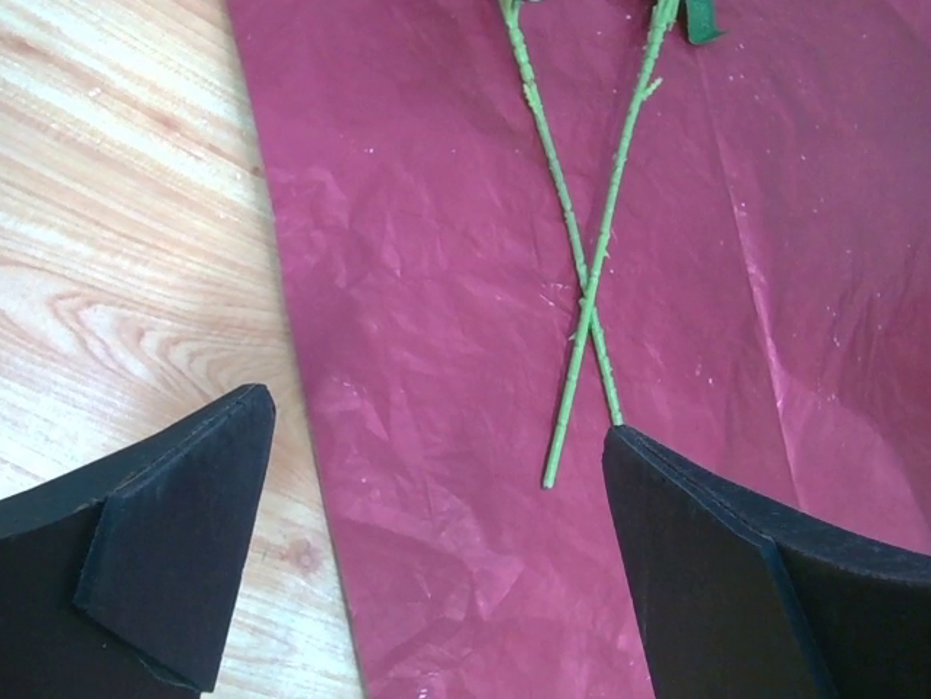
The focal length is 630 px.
Q: Is the paper at (818, 299) left or right of the robot hand?
A: right
Q: Looking down the gripper's axis, how far ahead of the tips is the paper at (818, 299) (inches)? Leave out the unit.
A: 7.7
